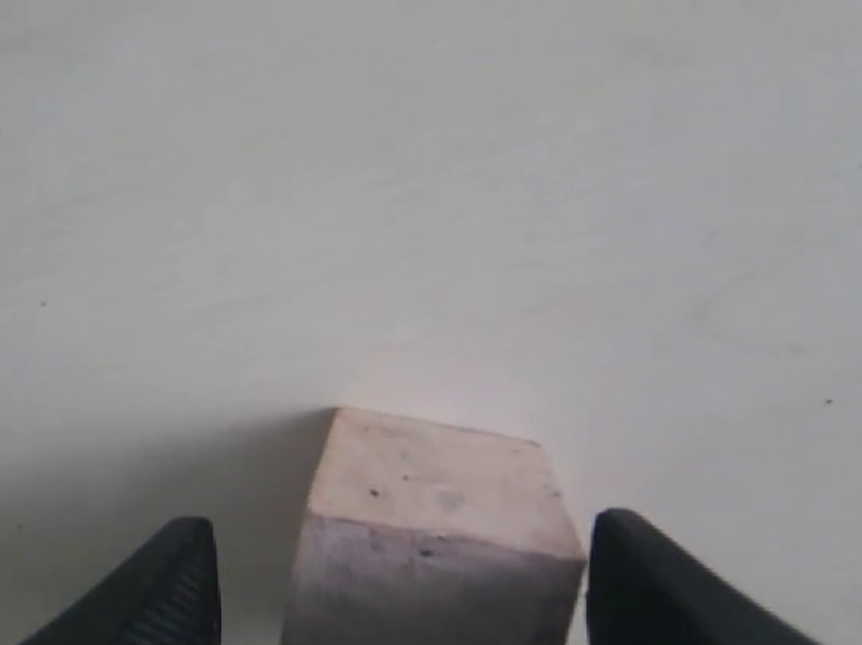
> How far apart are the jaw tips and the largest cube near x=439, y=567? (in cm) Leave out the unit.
1.6
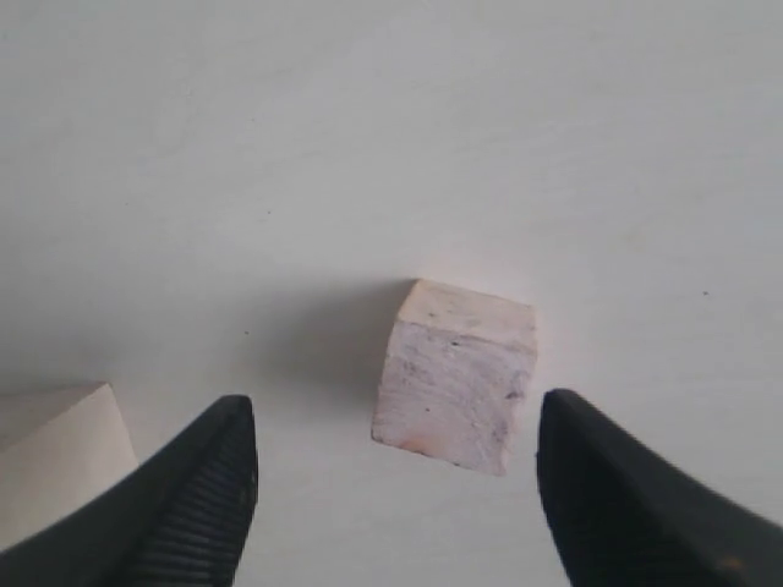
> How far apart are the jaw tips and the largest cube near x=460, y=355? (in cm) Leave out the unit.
4.4
